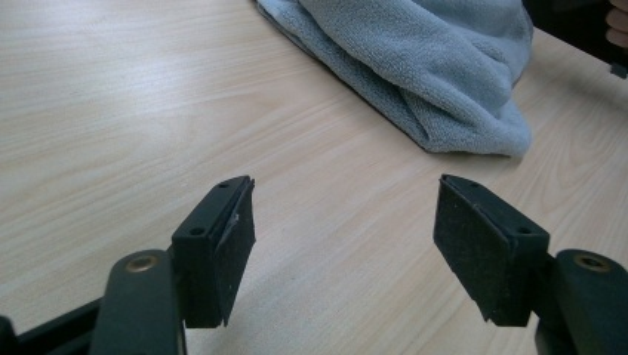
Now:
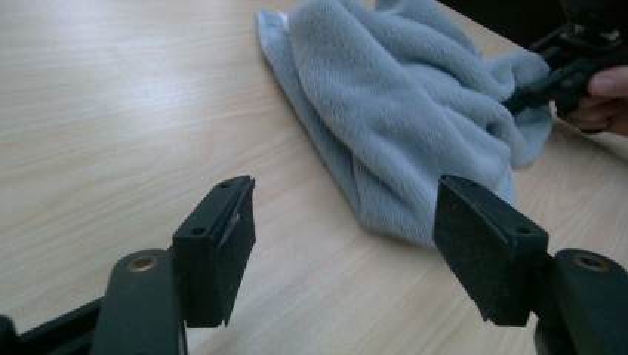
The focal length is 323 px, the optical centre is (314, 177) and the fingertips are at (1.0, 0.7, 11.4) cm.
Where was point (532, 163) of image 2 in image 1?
[532, 140]
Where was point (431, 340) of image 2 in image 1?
[427, 327]
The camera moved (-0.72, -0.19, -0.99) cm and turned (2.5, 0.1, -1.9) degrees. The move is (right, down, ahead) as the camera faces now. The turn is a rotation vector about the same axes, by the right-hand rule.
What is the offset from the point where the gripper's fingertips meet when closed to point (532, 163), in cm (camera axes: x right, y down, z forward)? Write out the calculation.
In image 1: (532, 140)
Lens distortion: small
With the camera's turn undone = (532, 140) rotated by (-2.5, -0.1, 1.9) degrees = (531, 161)
Shift in y = 161 - 163 = -2 px, too small to triangulate
Estimated depth ~ 29.5 cm
Right of the camera ~ 20.2 cm
Down from the camera ~ -1.3 cm
Offset = (right, down, depth) - fingertips = (20.2, -1.3, 29.5) - (1.0, 0.7, 11.4) = (19.2, -2.0, 18.1) cm
Is that point where the fingertips would close? no
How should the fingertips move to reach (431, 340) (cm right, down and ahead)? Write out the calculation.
In image 1: (427, 327)
Lens distortion: small
With the camera's turn undone = (427, 327) rotated by (-2.5, -0.1, 1.9) degrees = (423, 348)
Shift in x = 423 - 431 = -8 px, too small to triangulate
Estimated depth ~ 15.7 cm
Right of the camera = (x - centre x) * depth / focal length = (431 - 314) * 15.7 / 323 = 5.7 cm
Down from the camera = (y - centre y) * depth / focal length = (340 - 177) * 15.7 / 323 = 7.9 cm
Offset = (right, down, depth) - fingertips = (5.7, 7.9, 15.7) - (1.0, 0.7, 11.4) = (4.7, 7.2, 4.3) cm
Is that point where the fingertips would close? no
